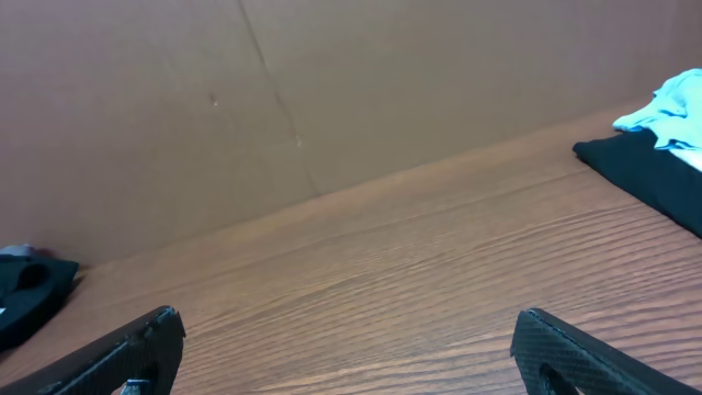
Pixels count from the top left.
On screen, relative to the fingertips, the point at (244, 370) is lower.
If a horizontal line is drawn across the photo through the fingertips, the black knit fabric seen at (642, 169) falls above it.
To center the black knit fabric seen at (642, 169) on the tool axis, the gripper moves 0.33 m right and 0.06 m down.
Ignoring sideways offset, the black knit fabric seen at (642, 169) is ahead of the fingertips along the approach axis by 0.30 m.
